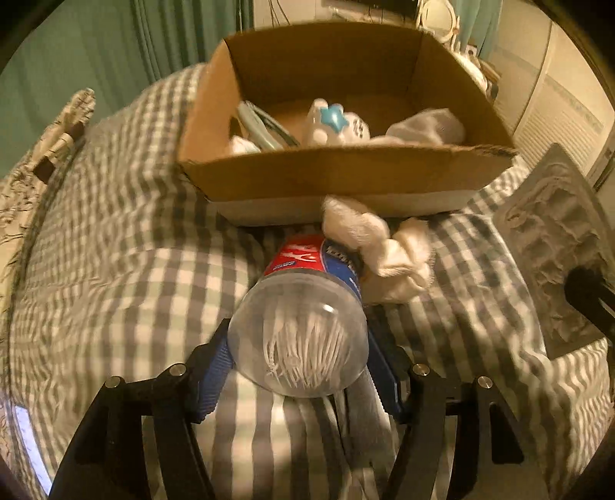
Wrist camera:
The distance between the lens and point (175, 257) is 14.1 centimetres.
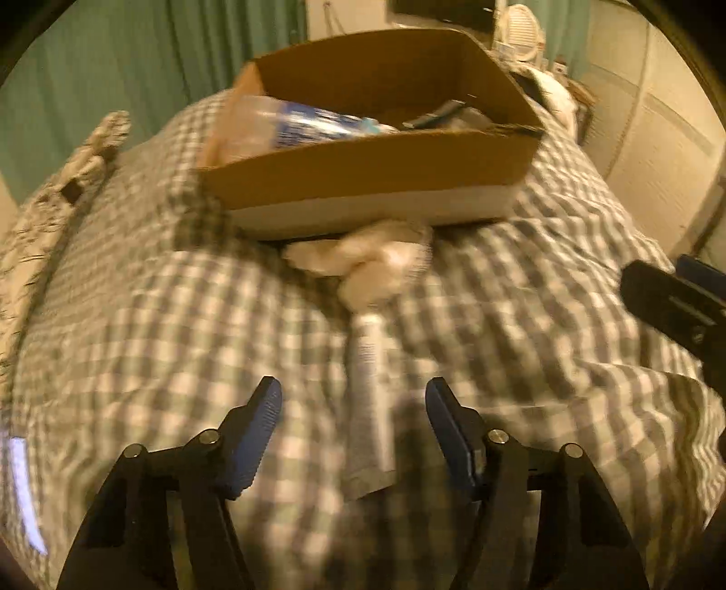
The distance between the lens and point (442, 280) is 17.9 centimetres.
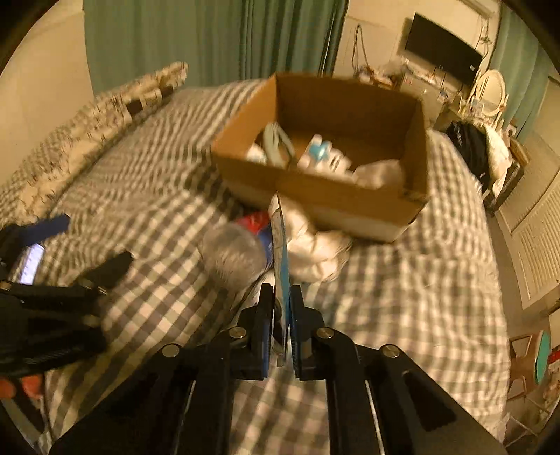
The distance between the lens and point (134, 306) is 13.6 centimetres.
